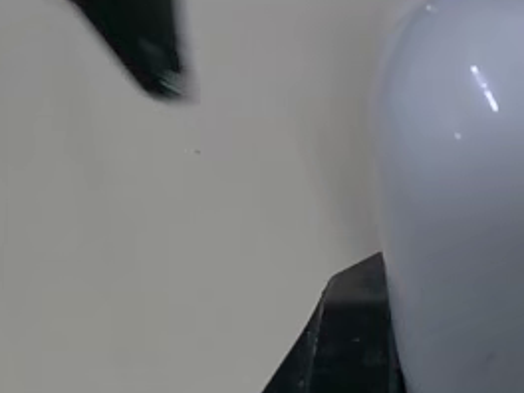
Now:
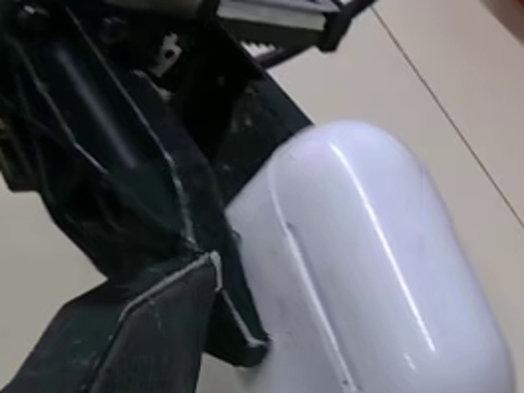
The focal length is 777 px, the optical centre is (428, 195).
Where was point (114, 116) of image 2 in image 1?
moved
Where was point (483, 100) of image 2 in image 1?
out of view
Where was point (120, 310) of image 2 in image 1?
on the gripper
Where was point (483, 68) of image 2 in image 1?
out of view
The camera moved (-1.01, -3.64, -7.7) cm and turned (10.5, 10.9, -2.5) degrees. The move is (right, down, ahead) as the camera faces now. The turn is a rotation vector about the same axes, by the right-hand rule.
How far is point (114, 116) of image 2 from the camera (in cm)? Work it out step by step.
Match in image 1: it moved, so can't triangulate
Depth ≈ 12.5 cm
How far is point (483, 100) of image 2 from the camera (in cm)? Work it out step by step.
Match in image 1: out of view, so can't triangulate
Depth ≈ 48.3 cm
